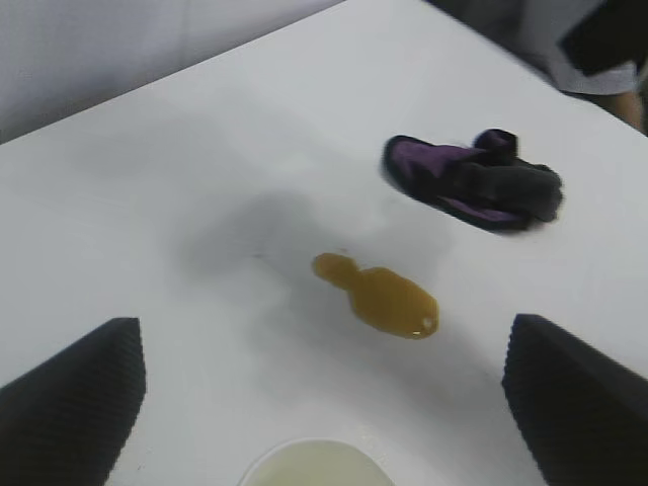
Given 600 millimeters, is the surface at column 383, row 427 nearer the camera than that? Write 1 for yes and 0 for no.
1
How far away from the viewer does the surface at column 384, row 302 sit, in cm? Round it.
34 centimeters
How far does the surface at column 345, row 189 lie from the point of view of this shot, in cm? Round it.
40 centimeters
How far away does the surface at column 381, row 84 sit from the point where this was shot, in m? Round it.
0.51 meters
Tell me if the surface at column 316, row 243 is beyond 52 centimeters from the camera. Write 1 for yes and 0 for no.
0
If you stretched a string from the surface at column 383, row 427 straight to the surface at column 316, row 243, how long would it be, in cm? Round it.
13 centimeters
